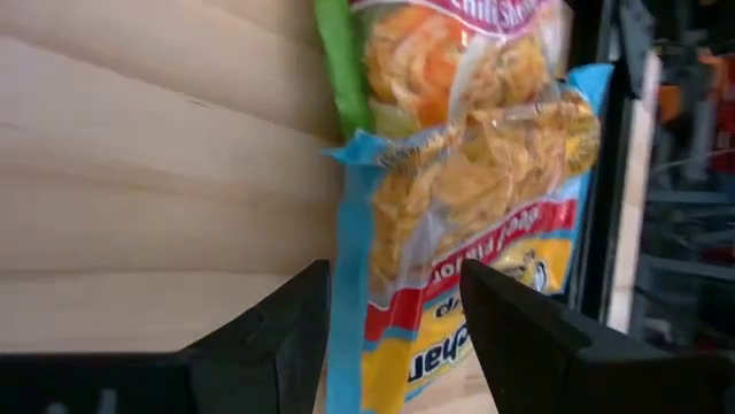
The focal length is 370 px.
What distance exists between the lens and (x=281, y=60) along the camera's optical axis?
0.13 metres

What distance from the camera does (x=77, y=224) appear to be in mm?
100

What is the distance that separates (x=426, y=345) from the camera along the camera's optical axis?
13.9cm

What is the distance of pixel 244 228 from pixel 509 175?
103 mm

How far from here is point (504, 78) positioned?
15.2 cm

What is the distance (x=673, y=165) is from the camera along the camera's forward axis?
1.99 metres

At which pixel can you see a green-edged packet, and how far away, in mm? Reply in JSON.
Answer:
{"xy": [459, 58], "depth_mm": 138}

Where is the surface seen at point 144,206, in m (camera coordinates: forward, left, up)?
(0.109, 0.065, 0.001)

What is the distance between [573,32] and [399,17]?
0.601ft

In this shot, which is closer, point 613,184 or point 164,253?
point 164,253

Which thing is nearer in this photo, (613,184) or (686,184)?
(613,184)

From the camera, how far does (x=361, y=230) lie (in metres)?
0.13

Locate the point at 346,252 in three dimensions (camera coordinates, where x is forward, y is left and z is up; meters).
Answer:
(0.131, 0.007, -0.015)

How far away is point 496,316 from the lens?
8.3 centimetres

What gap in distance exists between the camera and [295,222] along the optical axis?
0.14 meters

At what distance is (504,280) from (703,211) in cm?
255.4

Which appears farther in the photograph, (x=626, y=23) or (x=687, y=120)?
(x=687, y=120)
